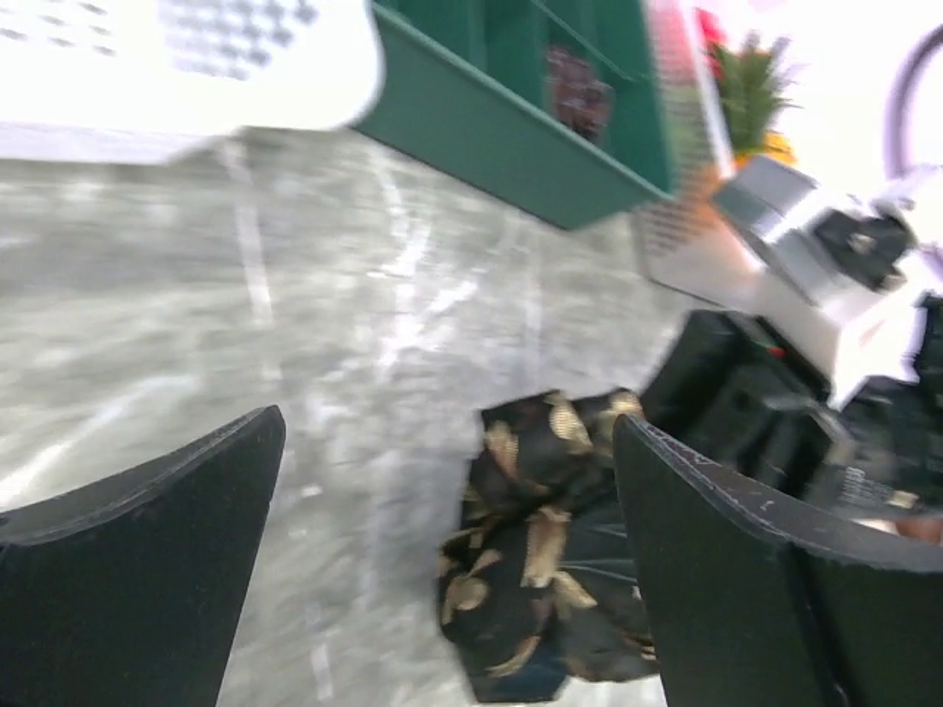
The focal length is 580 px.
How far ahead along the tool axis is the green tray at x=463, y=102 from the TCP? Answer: 21.0 centimetres from the fingertips.
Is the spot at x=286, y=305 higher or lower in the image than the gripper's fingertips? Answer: The spot at x=286, y=305 is higher in the image.
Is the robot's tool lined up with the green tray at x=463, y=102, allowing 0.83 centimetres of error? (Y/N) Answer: N.
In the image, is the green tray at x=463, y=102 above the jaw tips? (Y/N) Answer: Y.
